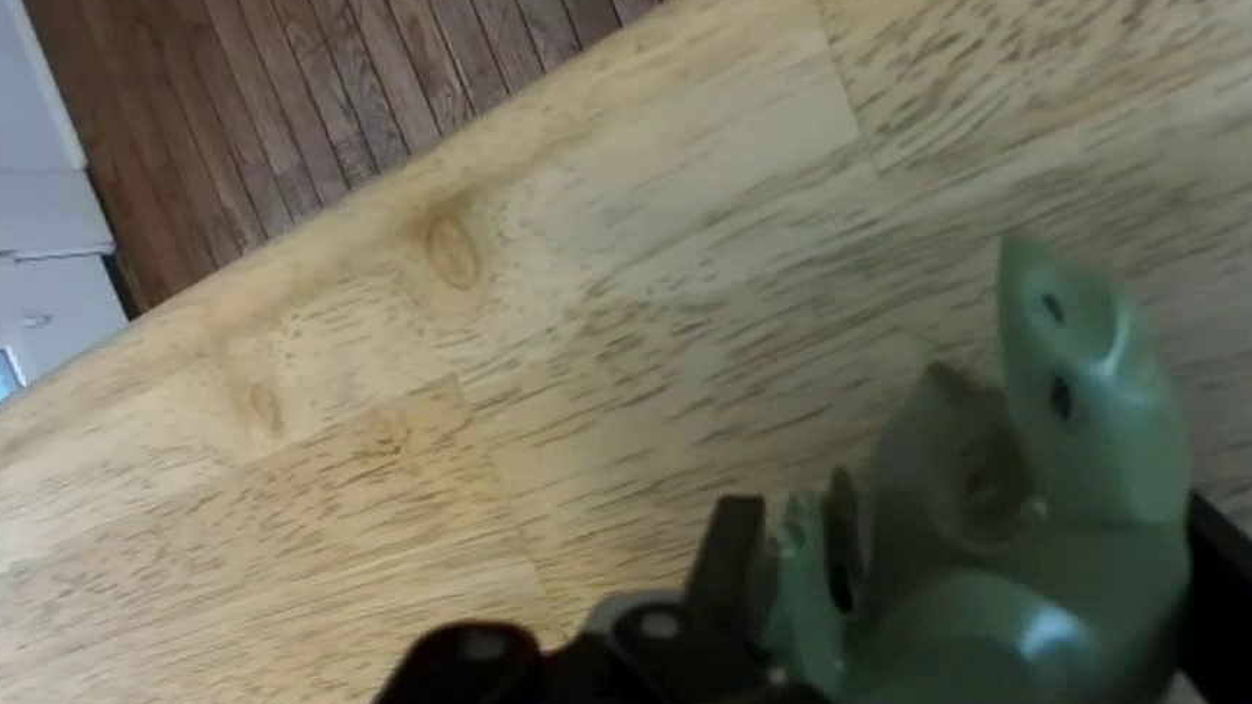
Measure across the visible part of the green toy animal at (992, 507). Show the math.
Actual size: about 5.0 cm
Edges: (888, 426), (1176, 652)
Size in the image = sqrt((1176 - 888)^2 + (652 - 426)^2) = 366 px
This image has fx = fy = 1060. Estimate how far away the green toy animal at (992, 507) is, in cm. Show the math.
Distance = focal length * actual size / size in the image = 1060 * 5.0 / 366 = 14.5 cm
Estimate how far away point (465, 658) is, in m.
0.111
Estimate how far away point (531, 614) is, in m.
0.226
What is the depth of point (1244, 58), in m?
0.150
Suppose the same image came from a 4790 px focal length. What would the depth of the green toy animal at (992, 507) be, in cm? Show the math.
Distance = focal length * actual size / size in the image = 4790 * 5.0 / 366 = 65.4 cm
